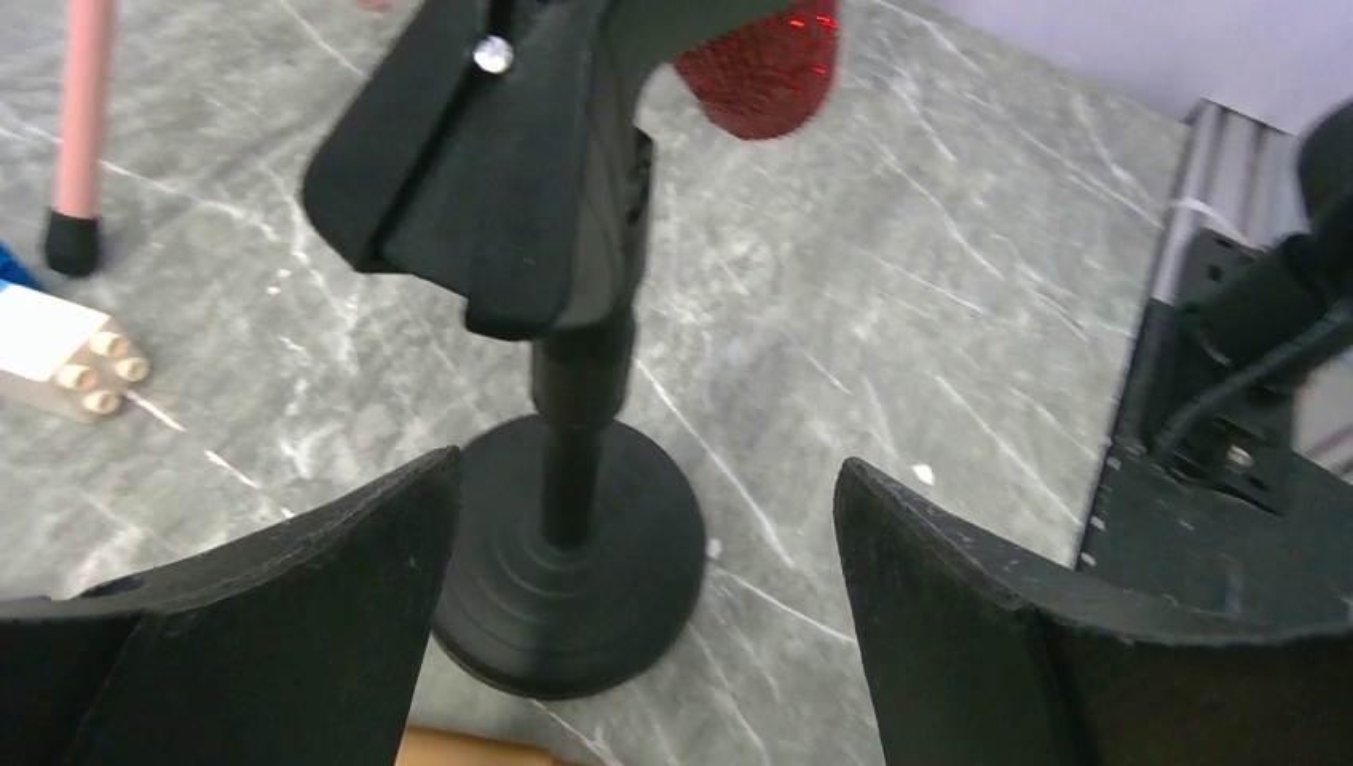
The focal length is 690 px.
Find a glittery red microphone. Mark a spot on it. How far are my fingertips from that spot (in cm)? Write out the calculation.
Where the fingertips would meet: pixel (646, 468), depth ≈ 14.9 cm
Glittery red microphone: pixel (758, 72), depth ≈ 15.2 cm
Ahead = object depth - fingertip depth = 15.2 - 14.9 = 0.3 cm
Right of the fingertips ≈ 2.5 cm
Down from the fingertips ≈ -8.7 cm
Distance = √(ahead² + right² + down²) = √(0.3² + 2.5² + (-8.7)²) = 9.1 cm
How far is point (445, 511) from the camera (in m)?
0.140
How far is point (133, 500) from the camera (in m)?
0.249
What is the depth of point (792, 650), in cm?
25.9
